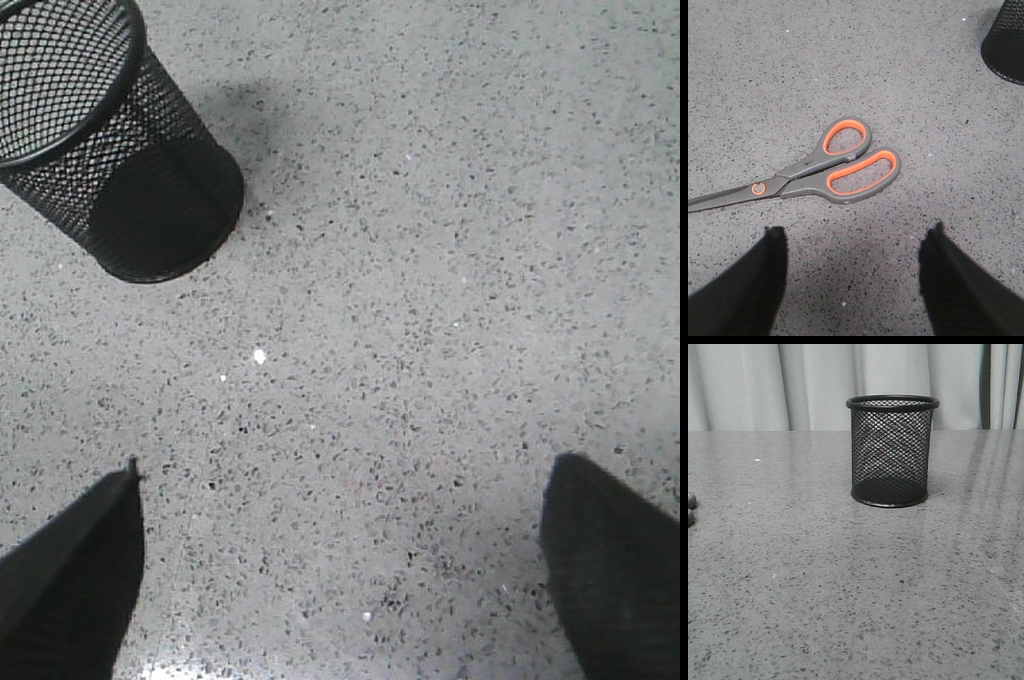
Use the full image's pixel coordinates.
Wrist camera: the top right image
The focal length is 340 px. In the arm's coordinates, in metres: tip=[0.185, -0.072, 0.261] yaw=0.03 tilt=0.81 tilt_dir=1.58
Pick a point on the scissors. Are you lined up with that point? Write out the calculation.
Scissors: pixel (807, 174)
Spot straight below the gripper: (842, 291)
Offset right in the picture ≈ -0.033 m
Offset up in the picture ≈ 0.090 m
Picture right, in the arm's axes = (cos(yaw), sin(yaw)) = (cos(0.03), sin(0.03)) = (1.000, 0.030)
Picture up, in the arm's axes = (-sin(yaw), cos(yaw)) = (-0.030, 1.000)
Move = offset right × picture right + offset up × picture up = -0.033 × (1.000, 0.030) + 0.090 × (-0.030, 1.000) = (-0.036, 0.089) m
Target = tip + move = (0.185, -0.072) + (-0.036, 0.089) = (0.149, 0.017) m
Distance to move = √((-0.036)² + 0.089²) = 0.096 m
Lined up (within 0.02 m)? 0.096 ≥ 0.02, so no
